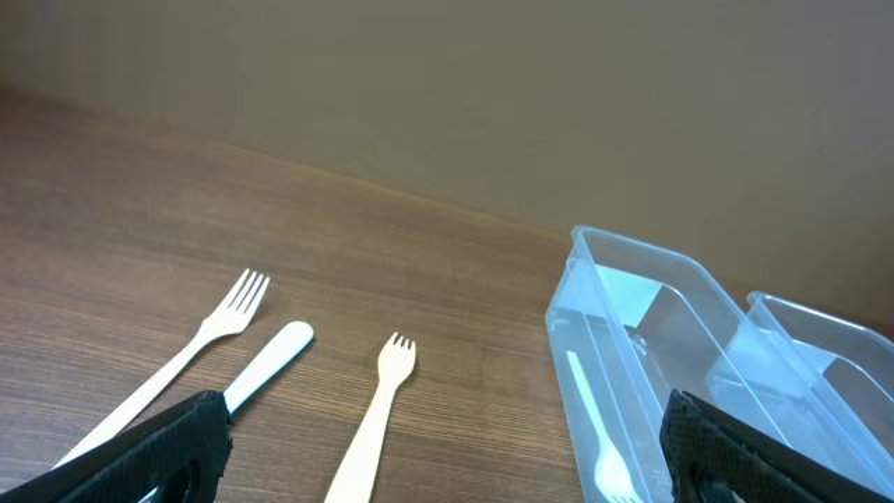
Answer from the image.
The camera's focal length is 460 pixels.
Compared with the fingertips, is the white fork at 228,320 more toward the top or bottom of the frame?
The white fork at 228,320 is nearer the top of the frame than the fingertips.
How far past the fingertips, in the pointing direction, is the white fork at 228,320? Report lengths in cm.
20.3 centimetres along the approach axis.
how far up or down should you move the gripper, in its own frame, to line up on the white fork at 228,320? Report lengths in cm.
Shift 11.7 centimetres down.
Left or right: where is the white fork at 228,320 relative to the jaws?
The white fork at 228,320? left.
